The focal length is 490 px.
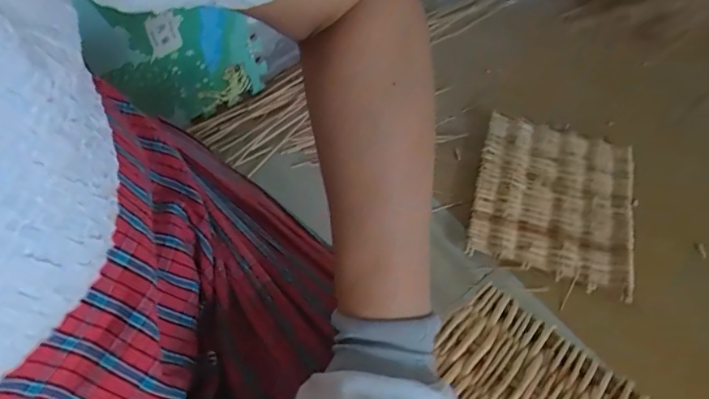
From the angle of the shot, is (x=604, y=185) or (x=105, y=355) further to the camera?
(x=604, y=185)

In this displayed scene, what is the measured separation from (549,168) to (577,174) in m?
0.051

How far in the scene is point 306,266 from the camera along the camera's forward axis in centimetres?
36.6

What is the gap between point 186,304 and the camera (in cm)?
31.5

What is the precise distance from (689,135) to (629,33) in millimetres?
321

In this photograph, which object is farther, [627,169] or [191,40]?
[627,169]

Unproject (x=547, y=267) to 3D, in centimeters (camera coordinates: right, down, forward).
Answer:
(31.5, 11.1, 79.8)

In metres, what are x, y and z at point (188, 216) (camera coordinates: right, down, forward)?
(-0.114, 0.011, 0.337)

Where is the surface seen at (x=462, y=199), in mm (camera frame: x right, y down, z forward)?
(194, 1, 875)

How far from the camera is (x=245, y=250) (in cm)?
34.0

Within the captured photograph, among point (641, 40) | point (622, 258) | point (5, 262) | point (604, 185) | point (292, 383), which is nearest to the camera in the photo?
point (5, 262)

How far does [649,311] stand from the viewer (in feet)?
2.733

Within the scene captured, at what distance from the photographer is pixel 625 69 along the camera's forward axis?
111.5 centimetres

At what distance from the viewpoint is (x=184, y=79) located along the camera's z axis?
0.870 meters

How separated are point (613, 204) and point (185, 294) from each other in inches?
30.58

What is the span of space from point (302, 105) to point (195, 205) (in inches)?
27.37

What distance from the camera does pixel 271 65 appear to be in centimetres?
100.6

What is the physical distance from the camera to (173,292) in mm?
310

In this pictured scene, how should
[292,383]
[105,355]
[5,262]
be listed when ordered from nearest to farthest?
[5,262] < [105,355] < [292,383]

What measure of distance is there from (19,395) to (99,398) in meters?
0.037

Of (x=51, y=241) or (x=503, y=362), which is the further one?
(x=503, y=362)

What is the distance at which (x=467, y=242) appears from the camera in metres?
0.817

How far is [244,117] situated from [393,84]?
0.754 metres
